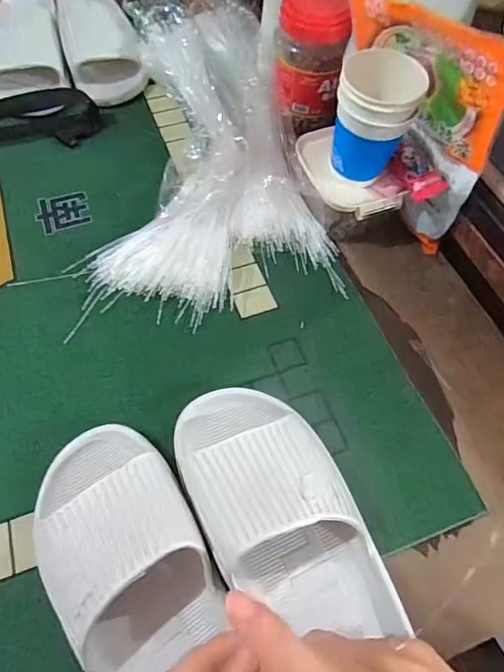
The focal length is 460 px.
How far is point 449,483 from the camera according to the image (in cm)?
38.0

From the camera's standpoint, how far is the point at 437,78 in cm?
38.3

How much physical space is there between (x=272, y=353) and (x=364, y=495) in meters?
0.148

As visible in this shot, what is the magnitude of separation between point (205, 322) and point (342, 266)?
6.37 inches

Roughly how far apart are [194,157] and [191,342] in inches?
8.26

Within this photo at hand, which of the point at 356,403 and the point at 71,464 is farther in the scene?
the point at 356,403

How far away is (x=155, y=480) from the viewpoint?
0.325 metres

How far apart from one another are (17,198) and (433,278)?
476mm

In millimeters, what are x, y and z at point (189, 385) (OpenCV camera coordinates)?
(-57, 44, 416)

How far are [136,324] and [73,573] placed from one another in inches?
8.36

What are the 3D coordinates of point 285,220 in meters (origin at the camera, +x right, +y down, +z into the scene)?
(0.035, -0.121, 0.481)

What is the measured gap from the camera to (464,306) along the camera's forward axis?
47.7cm

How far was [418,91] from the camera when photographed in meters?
0.382

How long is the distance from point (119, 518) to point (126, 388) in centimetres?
13.2

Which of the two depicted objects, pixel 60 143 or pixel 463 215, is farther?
pixel 60 143

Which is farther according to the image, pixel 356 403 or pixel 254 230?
pixel 254 230

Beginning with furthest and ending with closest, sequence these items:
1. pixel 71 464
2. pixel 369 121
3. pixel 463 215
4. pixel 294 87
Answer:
pixel 294 87 > pixel 463 215 > pixel 369 121 > pixel 71 464

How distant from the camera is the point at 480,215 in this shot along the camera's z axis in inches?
17.60

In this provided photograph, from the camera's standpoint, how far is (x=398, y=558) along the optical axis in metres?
0.354

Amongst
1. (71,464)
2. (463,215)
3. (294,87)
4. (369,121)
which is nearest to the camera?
(71,464)

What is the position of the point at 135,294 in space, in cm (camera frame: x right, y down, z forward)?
(-11.1, -3.9, 43.6)

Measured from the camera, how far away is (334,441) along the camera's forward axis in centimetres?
40.0

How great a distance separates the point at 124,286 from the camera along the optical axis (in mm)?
437
